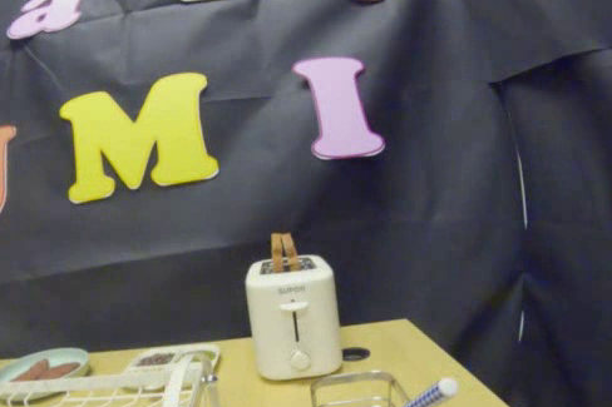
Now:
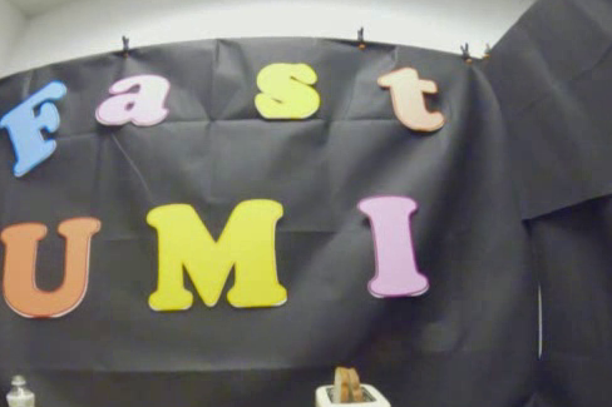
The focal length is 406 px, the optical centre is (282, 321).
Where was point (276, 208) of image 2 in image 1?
[199, 79]
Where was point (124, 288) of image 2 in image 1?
[43, 187]
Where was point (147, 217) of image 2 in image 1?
[60, 111]
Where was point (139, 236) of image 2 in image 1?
[54, 131]
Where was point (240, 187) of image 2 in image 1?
[158, 66]
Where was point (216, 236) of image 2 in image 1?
[134, 115]
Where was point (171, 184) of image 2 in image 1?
[84, 76]
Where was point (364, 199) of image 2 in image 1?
[300, 62]
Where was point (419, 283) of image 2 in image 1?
[372, 143]
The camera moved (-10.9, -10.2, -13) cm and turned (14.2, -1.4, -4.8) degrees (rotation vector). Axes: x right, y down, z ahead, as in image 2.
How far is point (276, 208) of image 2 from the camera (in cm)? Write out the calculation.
Same point in image 1: (199, 79)
Lens distortion: too large to triangulate
Estimated depth ≈ 99.2 cm
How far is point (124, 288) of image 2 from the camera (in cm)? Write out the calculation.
Same point in image 1: (43, 187)
Lens distortion: too large to triangulate
Estimated depth ≈ 96.4 cm
